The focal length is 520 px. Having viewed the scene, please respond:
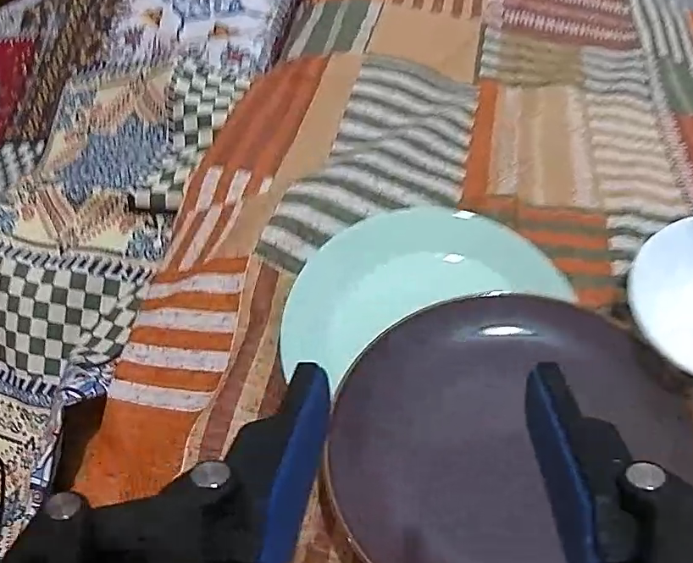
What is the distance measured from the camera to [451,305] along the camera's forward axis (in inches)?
11.23

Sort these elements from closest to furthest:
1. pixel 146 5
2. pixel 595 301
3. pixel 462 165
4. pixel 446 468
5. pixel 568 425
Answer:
pixel 568 425
pixel 446 468
pixel 595 301
pixel 462 165
pixel 146 5

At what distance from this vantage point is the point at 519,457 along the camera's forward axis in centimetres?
23.8

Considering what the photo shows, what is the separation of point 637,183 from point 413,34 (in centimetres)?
29.0

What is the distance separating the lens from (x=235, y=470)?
8.2 centimetres

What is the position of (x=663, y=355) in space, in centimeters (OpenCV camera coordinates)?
(16.7, 4.3, 23.9)

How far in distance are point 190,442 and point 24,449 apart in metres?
0.223

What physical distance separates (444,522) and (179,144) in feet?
1.274

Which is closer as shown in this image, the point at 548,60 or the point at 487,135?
the point at 487,135

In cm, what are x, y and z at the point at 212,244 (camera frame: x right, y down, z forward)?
(-8.9, -2.3, 33.6)

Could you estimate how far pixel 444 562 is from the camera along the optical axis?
201mm

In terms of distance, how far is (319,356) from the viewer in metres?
0.292

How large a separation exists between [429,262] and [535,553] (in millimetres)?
193

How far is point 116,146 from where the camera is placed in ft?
1.519

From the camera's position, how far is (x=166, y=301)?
30.6 centimetres

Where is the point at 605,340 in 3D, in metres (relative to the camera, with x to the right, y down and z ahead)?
(0.144, 0.035, 0.266)

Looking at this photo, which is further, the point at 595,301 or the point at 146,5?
the point at 146,5

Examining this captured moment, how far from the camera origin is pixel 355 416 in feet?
0.822

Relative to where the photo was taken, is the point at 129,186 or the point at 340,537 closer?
the point at 340,537

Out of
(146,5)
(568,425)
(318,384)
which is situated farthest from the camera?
(146,5)

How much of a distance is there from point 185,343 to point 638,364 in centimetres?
25.5

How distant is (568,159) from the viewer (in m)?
0.408

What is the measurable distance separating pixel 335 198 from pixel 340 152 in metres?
0.084
